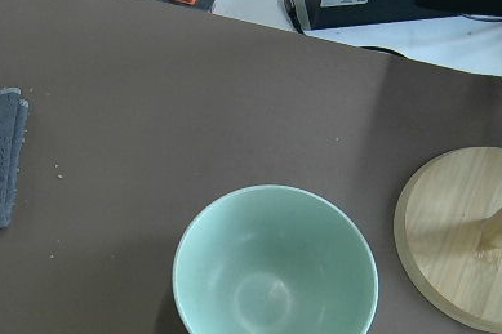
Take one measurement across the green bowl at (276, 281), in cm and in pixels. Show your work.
Physical size ~ 13.3 cm
Opposite edges: (173, 283), (377, 283)
Size in the image = 377 - 173 = 204 px
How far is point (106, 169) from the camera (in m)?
0.484
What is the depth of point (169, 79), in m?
0.513
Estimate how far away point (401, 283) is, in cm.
45.0
